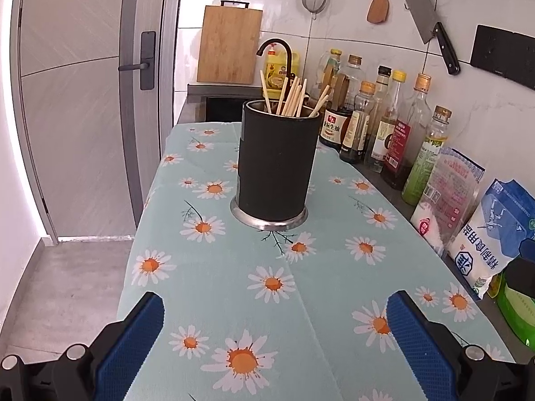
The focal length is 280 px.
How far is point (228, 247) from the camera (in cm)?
35.4
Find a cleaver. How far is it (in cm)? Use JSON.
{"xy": [429, 24], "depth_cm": 43.0}
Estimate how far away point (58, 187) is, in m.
1.20
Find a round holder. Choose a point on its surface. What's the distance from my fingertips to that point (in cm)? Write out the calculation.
Where the fingertips would meet: at (277, 289), depth ≈ 13.1 cm
Round holder: at (276, 152), depth ≈ 33.9 cm
Forward = object depth - fingertip depth = 33.9 - 13.1 = 20.8 cm
Right of the fingertips ≈ -0.1 cm
Down from the fingertips ≈ -11.5 cm
Straight-line distance = √(forward² + right² + down²) = √(20.8² + (-0.1)² + (-11.5)²) = 23.8 cm
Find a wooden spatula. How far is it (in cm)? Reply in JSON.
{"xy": [379, 6], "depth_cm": 57.5}
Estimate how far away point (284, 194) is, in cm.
37.7
